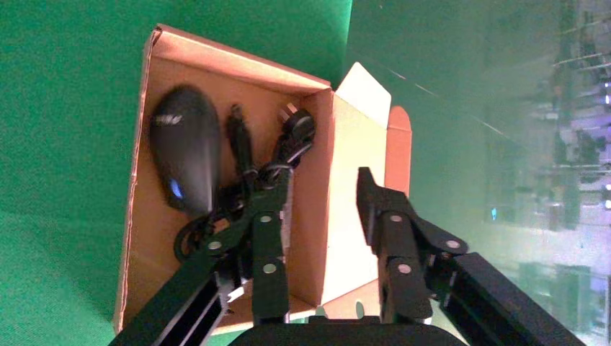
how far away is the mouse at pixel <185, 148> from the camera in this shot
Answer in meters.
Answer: about 0.254 meters
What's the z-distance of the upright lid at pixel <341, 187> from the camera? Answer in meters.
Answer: about 0.348 meters
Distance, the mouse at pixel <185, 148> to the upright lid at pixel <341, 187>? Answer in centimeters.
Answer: about 17.0 centimeters
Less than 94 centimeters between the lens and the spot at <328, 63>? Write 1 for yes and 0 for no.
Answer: 1
